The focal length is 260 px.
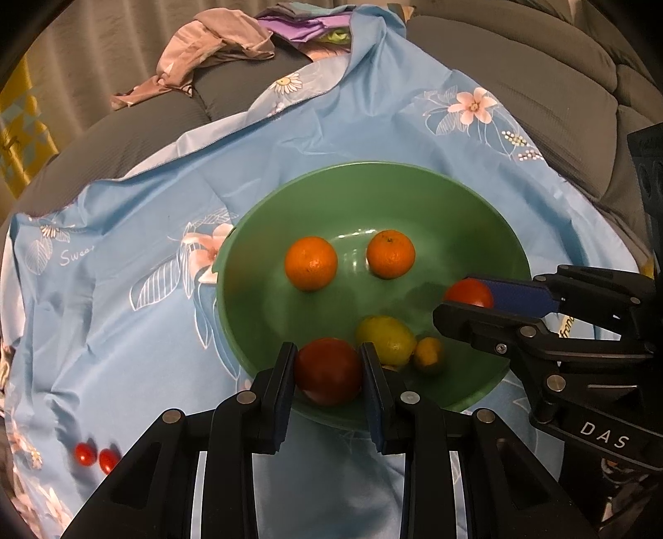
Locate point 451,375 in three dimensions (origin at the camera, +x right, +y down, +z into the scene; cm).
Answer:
(7.9, 5.9, 14.7)

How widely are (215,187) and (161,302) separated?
0.647 feet

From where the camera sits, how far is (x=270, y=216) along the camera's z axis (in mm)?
197

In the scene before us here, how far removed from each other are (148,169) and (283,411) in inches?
19.28

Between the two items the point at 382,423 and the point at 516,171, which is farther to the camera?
the point at 516,171

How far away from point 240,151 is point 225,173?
2.89 inches

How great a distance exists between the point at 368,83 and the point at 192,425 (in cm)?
64.0

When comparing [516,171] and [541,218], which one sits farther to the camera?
[516,171]

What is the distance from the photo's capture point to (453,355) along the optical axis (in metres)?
0.164

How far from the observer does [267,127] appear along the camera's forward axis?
428mm

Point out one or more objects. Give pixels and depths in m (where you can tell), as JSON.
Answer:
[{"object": "green bowl", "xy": [414, 183], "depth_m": 0.204}, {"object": "grey sofa", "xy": [539, 83]}, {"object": "small yellow-orange fruit", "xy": [429, 351], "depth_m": 0.164}, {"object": "lemon", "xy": [386, 340], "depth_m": 0.165}, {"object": "cloth", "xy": [137, 232], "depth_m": 0.317}, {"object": "dark red tomato", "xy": [330, 370], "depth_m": 0.100}]

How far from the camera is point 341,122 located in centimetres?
42.9

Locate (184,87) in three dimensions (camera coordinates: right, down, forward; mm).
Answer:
(-296, -398, 336)

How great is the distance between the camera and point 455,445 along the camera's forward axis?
0.062 m

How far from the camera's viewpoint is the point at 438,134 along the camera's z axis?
0.412 m

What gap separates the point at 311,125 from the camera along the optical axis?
1.244 ft

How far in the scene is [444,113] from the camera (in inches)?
16.45

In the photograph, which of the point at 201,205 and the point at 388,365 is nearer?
the point at 388,365
